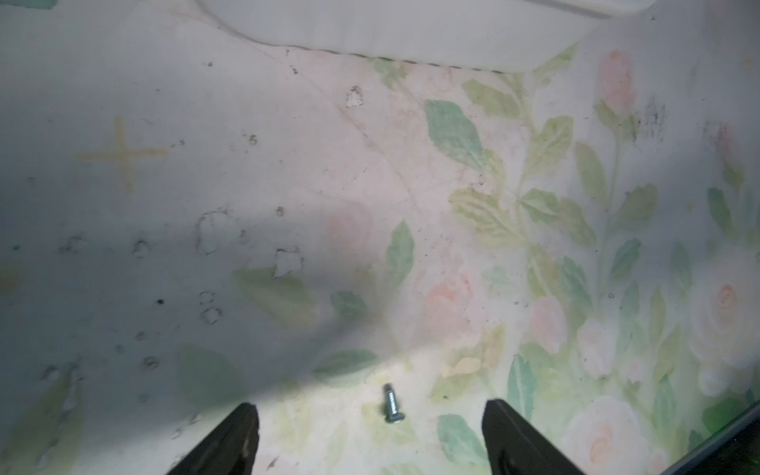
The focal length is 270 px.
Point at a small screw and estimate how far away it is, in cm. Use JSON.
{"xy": [394, 416], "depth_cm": 15.1}
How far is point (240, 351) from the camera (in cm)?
13.2
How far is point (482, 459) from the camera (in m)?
0.173
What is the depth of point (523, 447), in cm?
6.9
